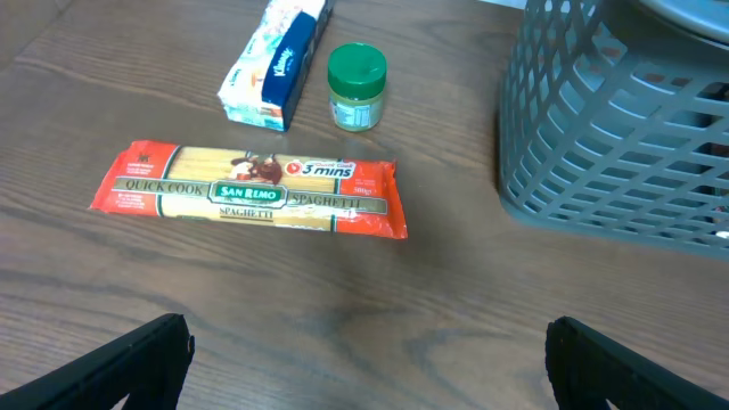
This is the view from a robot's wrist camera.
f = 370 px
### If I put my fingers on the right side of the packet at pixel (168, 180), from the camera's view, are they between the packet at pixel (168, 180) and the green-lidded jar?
yes

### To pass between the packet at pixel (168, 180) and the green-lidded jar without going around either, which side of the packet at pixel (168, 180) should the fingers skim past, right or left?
right

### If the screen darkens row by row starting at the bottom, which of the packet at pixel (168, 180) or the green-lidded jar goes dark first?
the packet

